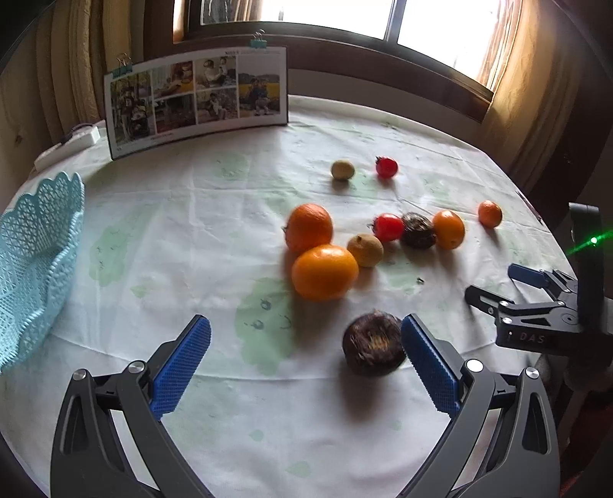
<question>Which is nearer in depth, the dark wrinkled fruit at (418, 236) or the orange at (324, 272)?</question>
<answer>That's the orange.</answer>
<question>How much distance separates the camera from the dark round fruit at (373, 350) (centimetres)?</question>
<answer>It's 11.7 centimetres away.</answer>
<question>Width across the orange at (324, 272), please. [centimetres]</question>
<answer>The orange at (324, 272): about 4.3 centimetres.</answer>
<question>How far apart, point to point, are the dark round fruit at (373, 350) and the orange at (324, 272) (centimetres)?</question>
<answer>I'd say 5.3 centimetres.</answer>
